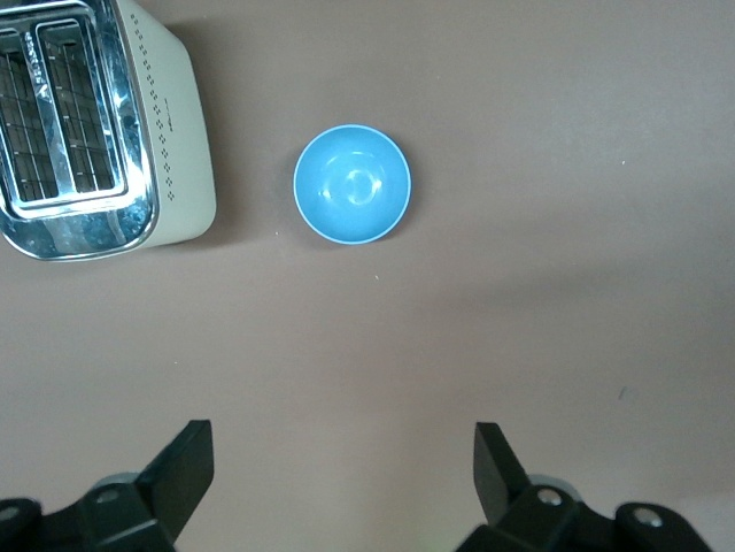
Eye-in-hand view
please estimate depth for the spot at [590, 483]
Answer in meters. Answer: 0.632 m
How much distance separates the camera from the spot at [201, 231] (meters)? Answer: 0.542 m
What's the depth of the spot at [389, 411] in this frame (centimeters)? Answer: 61.5 cm
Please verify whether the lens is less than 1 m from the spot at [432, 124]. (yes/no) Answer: Yes
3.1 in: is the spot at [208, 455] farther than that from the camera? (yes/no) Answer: Yes
